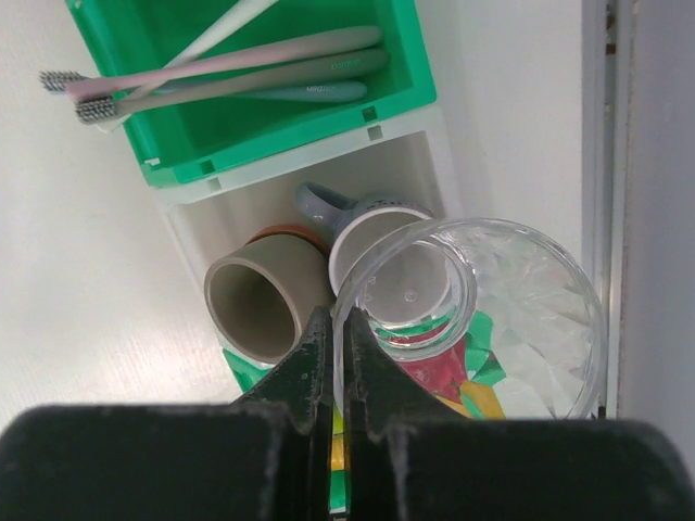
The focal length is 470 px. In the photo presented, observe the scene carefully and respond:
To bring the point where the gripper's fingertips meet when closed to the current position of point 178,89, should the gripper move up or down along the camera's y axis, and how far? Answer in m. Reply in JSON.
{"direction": "up", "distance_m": 0.112}

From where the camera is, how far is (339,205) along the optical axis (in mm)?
263

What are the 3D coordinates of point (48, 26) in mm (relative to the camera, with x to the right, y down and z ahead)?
(-187, -147, 289)

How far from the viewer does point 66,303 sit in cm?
35.6

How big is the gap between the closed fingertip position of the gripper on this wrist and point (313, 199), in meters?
0.123

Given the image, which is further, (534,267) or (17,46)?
(17,46)

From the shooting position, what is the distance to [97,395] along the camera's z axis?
38.6 centimetres

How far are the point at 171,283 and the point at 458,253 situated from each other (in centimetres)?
25.0

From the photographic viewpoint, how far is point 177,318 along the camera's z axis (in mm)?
360

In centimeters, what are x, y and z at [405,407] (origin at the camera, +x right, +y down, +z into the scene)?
(0.9, 2.4, 7.5)

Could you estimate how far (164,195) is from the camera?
0.280 m

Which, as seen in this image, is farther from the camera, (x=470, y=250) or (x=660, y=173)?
(x=660, y=173)

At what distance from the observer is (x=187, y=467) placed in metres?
0.031

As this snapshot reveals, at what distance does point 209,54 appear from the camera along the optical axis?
28.5 cm

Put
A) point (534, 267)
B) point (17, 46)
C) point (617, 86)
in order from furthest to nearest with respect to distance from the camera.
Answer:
point (617, 86), point (17, 46), point (534, 267)

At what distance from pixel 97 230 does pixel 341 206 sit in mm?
191

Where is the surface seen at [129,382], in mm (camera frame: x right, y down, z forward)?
(-179, 100, 381)

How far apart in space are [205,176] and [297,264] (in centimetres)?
6.7

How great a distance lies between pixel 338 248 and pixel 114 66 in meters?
0.161

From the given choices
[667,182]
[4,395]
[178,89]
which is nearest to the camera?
[178,89]

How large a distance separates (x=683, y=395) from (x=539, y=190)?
197 mm

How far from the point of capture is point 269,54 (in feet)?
0.867

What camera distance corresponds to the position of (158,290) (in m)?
0.352

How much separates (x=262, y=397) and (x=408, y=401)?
0.024 m

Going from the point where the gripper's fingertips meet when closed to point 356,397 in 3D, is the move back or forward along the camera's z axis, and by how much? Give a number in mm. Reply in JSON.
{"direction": "back", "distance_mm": 70}

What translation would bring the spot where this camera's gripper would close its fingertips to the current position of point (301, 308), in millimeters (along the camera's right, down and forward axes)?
(-21, 7, 87)

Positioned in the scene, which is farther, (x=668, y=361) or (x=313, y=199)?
(x=668, y=361)
